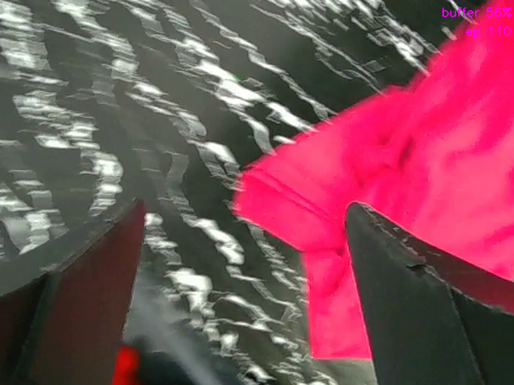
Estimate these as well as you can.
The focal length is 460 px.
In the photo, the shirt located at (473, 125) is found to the right of the gripper.
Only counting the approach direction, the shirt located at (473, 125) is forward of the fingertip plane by 152 millimeters.
